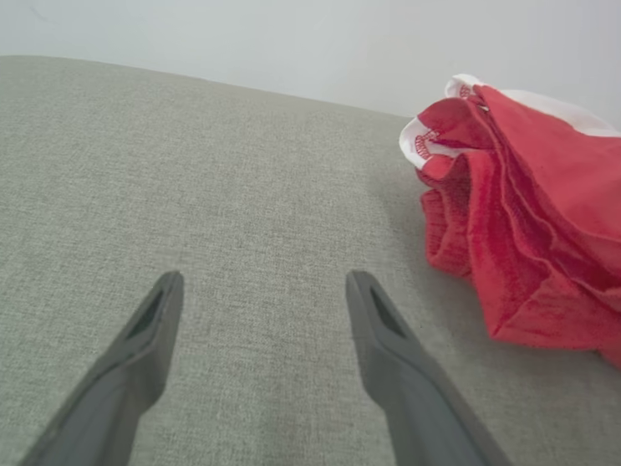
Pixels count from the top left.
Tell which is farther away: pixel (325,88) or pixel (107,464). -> pixel (325,88)
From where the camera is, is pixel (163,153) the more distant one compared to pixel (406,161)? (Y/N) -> N
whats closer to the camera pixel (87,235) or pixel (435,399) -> pixel (435,399)
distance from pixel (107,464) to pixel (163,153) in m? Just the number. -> 0.233
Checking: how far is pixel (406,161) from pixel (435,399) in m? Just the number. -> 0.273
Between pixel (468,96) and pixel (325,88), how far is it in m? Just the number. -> 0.400
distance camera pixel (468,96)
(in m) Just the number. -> 0.218
